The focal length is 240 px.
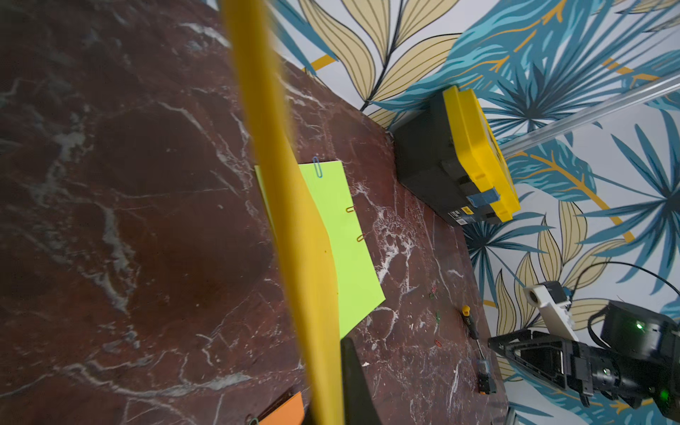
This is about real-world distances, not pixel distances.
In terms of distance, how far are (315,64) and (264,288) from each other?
34.7cm

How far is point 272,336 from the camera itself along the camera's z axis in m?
0.226

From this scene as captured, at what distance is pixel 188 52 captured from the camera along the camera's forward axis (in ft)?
0.789

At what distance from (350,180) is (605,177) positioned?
75.0cm

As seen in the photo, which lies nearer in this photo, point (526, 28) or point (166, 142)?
point (166, 142)

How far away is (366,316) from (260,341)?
6.36 inches

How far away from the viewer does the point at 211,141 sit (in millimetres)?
233

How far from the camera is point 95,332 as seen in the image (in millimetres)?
145

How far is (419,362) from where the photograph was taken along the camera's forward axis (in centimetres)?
40.3

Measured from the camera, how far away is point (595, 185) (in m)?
0.657

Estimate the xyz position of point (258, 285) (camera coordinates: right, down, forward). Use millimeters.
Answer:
(-77, 67, 229)

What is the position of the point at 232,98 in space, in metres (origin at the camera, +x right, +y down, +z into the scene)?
(-0.119, -0.118, 0.265)

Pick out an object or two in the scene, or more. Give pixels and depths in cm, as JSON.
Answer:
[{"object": "blue paperclip", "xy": [317, 171], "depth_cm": 33.3}]

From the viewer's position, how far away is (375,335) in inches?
13.26

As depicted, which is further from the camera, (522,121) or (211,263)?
(522,121)

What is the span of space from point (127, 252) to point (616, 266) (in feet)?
3.215

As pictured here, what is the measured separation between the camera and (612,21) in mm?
431

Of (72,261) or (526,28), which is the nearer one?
(72,261)
